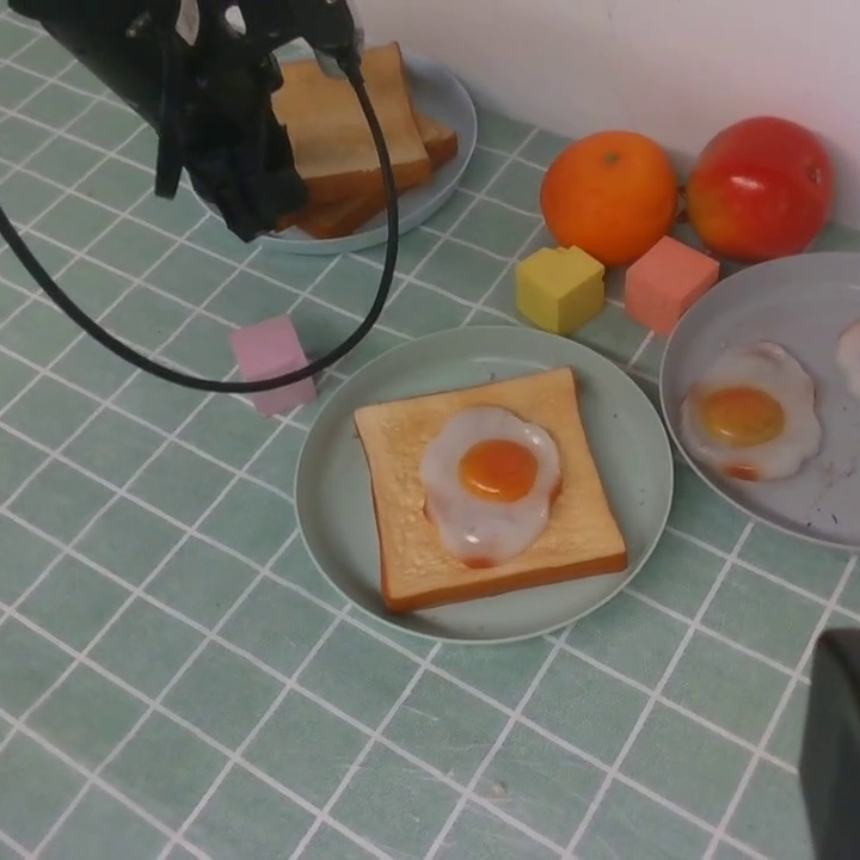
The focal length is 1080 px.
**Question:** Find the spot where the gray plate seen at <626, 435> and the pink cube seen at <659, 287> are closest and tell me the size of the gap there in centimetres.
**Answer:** 4 centimeters

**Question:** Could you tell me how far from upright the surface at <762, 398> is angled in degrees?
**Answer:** 83°

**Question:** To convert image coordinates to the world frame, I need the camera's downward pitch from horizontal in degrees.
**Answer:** 52°

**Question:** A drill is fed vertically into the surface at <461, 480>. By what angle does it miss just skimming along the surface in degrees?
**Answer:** 89°

